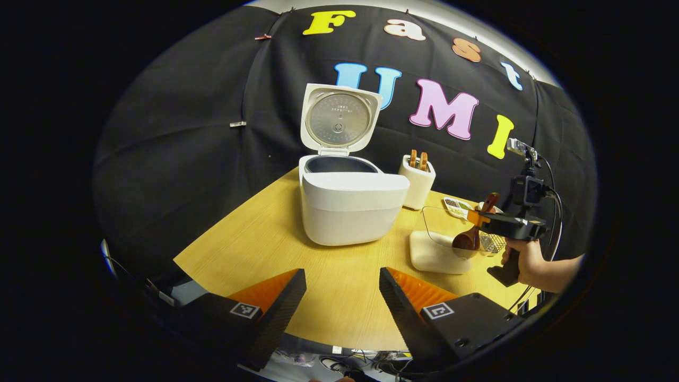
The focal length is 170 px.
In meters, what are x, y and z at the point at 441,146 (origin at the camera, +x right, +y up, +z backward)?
(0.497, 0.273, -0.701)

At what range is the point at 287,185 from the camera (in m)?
0.63

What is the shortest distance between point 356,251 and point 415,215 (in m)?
0.30

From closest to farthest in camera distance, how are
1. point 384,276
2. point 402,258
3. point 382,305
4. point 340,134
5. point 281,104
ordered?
point 384,276 < point 382,305 < point 402,258 < point 340,134 < point 281,104

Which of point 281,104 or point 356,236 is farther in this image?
point 281,104

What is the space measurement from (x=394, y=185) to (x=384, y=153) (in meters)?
0.53

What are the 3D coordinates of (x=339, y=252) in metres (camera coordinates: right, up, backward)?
(-0.002, -0.153, -0.373)

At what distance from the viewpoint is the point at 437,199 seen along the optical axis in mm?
693

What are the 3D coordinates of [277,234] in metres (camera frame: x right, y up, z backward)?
(-0.160, -0.114, -0.396)

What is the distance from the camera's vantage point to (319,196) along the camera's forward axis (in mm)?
283

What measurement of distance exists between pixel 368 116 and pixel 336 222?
0.39 m

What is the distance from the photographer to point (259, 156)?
85.7 cm

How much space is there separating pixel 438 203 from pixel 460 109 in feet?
1.79

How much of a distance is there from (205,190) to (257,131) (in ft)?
1.49

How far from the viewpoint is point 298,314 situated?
0.22 m

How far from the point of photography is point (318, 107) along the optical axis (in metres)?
0.43

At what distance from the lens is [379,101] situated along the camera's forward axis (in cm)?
43.3

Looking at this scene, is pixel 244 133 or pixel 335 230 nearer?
pixel 335 230

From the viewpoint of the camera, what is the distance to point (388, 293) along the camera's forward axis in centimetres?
11.2

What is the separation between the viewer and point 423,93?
599mm

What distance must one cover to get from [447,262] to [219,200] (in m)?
1.05

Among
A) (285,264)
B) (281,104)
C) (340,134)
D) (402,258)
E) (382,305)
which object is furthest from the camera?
(281,104)

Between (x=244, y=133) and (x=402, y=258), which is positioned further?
(x=244, y=133)
